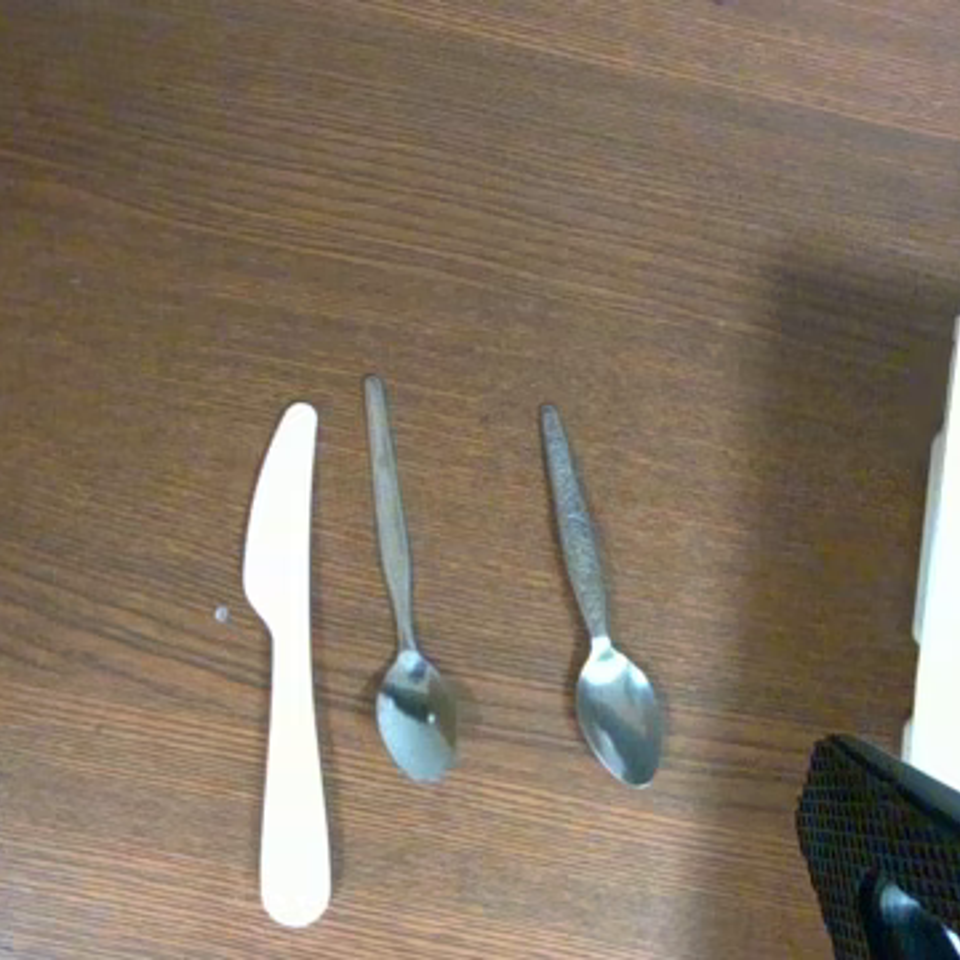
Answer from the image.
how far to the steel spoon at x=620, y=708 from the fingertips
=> 0.219 m
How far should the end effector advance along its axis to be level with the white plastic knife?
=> 0.193 m
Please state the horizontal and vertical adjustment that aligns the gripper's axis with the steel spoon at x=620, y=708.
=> right by 0.076 m, then down by 0.127 m
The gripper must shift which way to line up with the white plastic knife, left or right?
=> left
